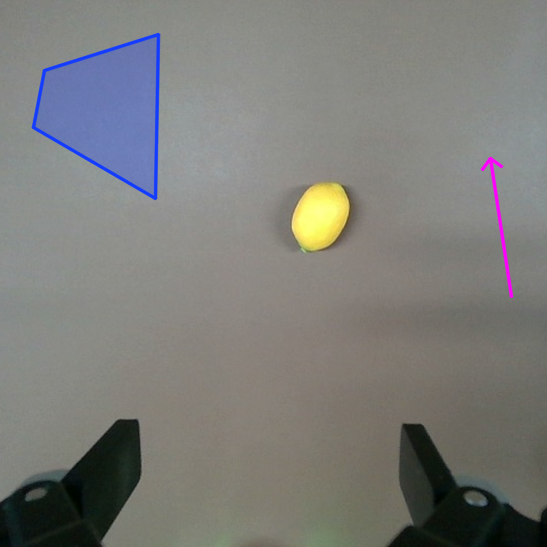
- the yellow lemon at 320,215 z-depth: 52.0 cm
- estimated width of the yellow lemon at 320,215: 6.8 cm
